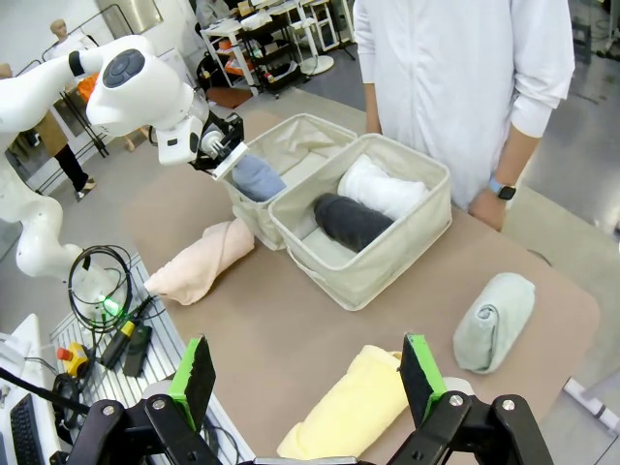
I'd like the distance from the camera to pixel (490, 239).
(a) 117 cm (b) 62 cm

(b)

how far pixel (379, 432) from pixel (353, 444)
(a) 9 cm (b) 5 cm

(b)

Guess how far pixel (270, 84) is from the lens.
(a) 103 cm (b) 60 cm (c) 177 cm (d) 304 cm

(d)

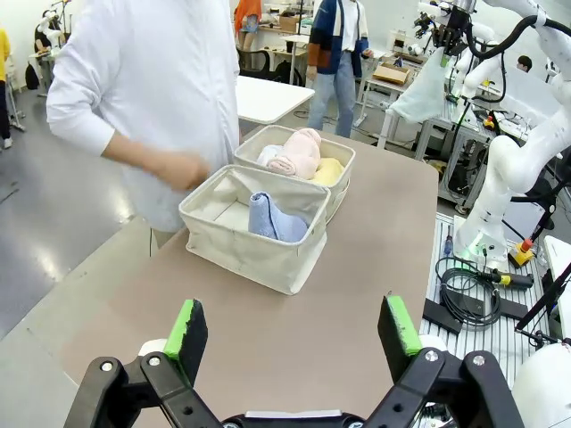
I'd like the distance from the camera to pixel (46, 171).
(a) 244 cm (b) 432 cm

(a)

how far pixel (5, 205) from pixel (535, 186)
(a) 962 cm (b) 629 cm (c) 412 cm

(c)

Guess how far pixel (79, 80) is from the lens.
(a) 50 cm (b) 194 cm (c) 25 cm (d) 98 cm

(a)

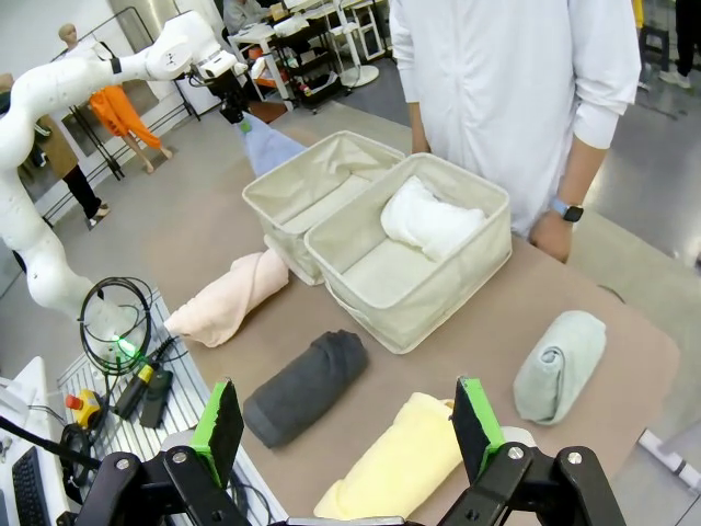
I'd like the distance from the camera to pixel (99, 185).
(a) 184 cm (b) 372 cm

(b)

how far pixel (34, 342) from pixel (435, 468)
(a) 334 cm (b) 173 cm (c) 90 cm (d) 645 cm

(a)

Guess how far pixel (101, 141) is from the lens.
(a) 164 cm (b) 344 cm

(b)

